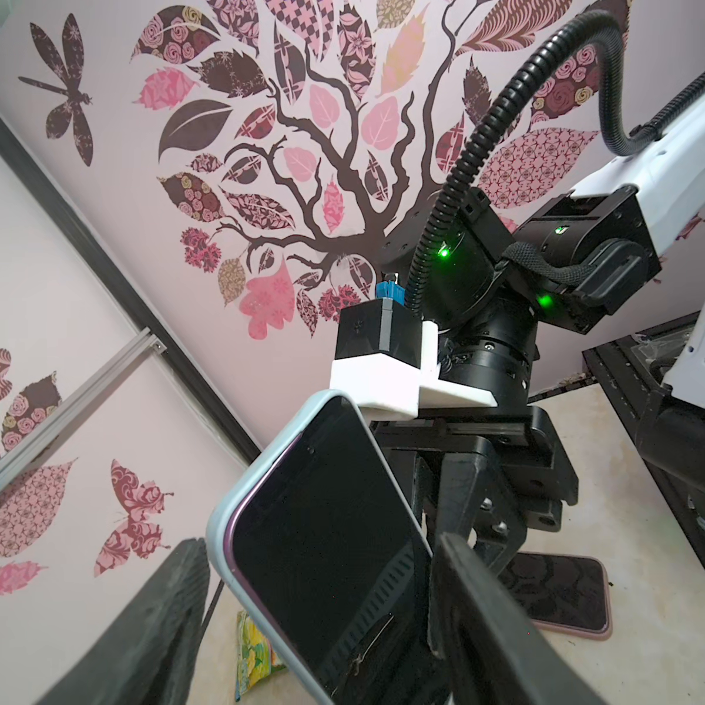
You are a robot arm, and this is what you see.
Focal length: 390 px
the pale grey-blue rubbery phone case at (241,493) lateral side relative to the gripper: Left
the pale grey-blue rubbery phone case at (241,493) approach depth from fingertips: 2.8 cm
